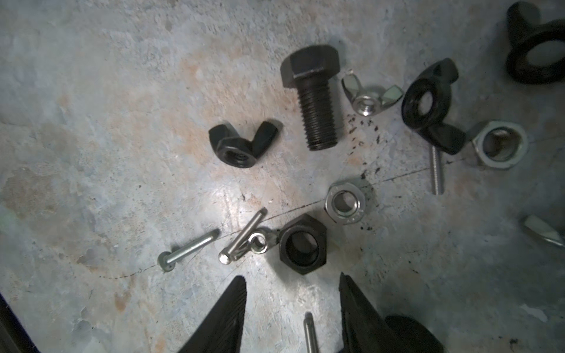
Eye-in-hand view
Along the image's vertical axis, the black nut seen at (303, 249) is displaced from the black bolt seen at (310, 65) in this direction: down.
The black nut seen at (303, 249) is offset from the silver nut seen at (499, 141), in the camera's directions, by 3.4 inches left, 2.0 inches down and 0.8 inches forward.
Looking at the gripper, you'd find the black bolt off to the right in this shot.
